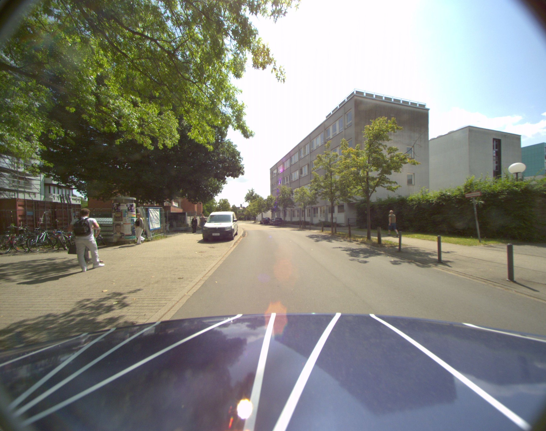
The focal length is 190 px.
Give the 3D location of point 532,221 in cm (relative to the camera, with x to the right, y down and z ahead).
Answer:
(1335, 22, 989)

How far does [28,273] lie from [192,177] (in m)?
18.5

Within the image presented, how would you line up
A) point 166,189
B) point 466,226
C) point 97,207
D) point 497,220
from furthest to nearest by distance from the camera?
point 97,207 > point 166,189 > point 466,226 > point 497,220

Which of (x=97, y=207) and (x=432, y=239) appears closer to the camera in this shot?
(x=432, y=239)

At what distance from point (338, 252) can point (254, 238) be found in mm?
7301

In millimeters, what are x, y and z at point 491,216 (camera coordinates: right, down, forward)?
(11566, -83, 10188)

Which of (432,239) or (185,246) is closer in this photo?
(185,246)

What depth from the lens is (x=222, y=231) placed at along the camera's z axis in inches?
431

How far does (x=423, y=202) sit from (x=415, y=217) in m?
1.21

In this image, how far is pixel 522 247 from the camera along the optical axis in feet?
28.1

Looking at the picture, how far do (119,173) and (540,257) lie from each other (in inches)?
1078

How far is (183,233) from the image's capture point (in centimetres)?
1821

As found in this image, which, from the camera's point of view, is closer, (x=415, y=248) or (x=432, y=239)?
(x=415, y=248)

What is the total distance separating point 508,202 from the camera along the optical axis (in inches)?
382

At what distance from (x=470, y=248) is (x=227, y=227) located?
11.7 metres

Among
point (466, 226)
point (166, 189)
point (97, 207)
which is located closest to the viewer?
point (466, 226)

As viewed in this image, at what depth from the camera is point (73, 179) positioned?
19.5 meters

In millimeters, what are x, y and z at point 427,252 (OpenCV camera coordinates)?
(6284, 1404, 7847)

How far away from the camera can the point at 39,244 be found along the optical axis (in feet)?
28.5

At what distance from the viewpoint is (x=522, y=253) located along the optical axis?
716 centimetres

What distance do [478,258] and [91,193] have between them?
3485cm

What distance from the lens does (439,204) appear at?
12.6 meters

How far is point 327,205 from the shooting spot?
28711 mm
